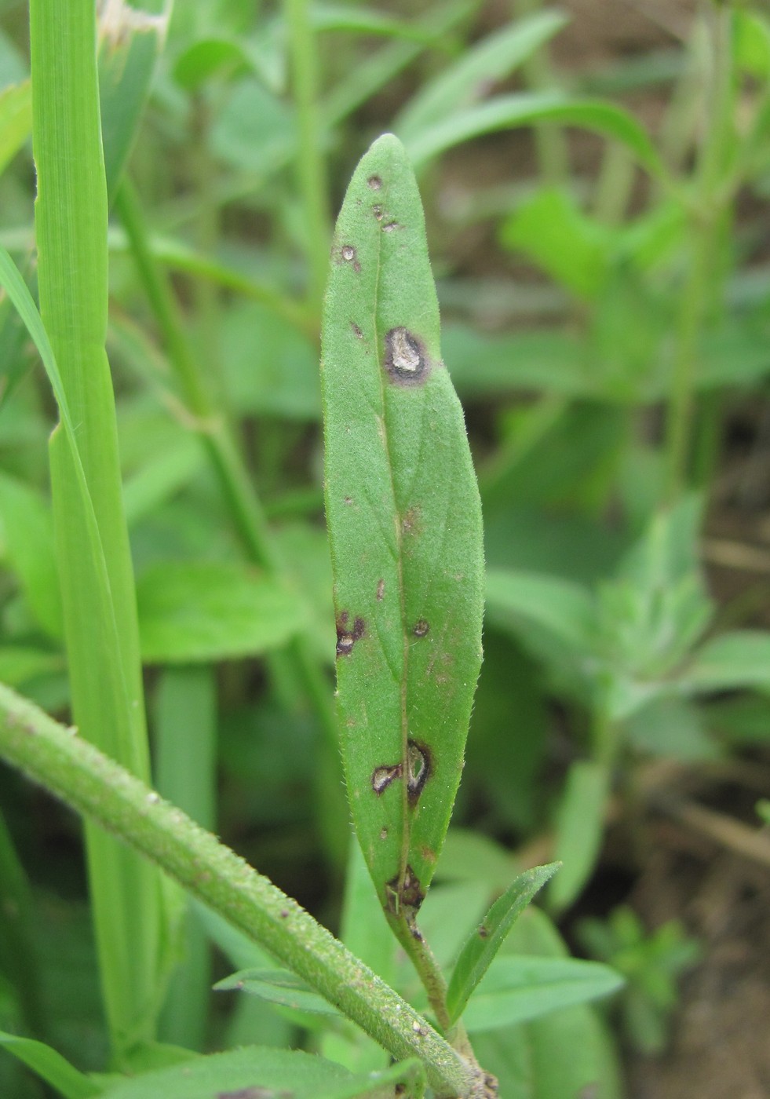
Tell me the distance between the camera and the small green leaflet at [399, 535].
Answer: 9.5 cm
How far off is the dark leaf spot at [417, 769] from whoever took this picture?
Answer: 9.6 cm
How far is point [352, 232] from where the picture was taken?
Answer: 9.4 cm
